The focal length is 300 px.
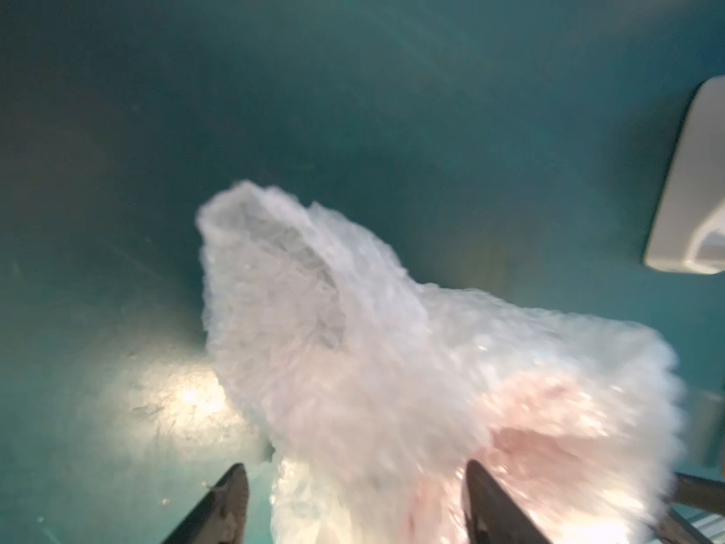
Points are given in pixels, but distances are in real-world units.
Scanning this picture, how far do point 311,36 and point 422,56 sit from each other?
0.163ft

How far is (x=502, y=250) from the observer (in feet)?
0.588

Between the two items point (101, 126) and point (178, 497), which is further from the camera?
point (178, 497)

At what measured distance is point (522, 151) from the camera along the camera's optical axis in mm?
168

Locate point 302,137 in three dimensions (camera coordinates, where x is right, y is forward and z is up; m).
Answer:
(-0.025, 0.127, 0.052)

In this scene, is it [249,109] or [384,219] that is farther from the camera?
[384,219]

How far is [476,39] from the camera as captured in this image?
0.475ft

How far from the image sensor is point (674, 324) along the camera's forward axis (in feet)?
0.875

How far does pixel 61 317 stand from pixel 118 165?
0.187 ft

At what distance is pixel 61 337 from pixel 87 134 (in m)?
0.070

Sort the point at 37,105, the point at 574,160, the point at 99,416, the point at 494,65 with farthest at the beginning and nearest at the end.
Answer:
the point at 574,160, the point at 494,65, the point at 99,416, the point at 37,105

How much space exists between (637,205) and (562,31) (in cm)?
12.4

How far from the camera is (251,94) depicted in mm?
117

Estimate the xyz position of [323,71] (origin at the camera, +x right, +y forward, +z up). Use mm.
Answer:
(-16, 124, 76)

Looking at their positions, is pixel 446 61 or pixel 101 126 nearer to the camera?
pixel 101 126

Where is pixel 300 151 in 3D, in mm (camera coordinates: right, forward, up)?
(-26, 128, 47)

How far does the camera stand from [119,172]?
10.8 cm

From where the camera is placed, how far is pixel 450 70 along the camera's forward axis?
14.3 cm

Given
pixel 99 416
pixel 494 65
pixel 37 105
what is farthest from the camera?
pixel 494 65

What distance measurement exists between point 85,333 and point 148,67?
0.309ft

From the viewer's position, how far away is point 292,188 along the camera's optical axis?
0.425 feet

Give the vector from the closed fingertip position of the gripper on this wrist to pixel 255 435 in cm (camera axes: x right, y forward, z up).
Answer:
(-5.2, 5.4, -2.4)

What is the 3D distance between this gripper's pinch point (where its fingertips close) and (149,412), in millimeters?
97

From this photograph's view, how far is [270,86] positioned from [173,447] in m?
0.152

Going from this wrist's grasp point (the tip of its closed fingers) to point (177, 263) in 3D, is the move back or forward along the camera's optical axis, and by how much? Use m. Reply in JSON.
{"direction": "forward", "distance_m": 0.026}

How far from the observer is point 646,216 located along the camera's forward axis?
21.9 centimetres

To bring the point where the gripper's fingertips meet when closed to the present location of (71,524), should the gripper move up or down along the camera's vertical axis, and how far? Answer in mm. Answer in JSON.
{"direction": "down", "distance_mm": 50}
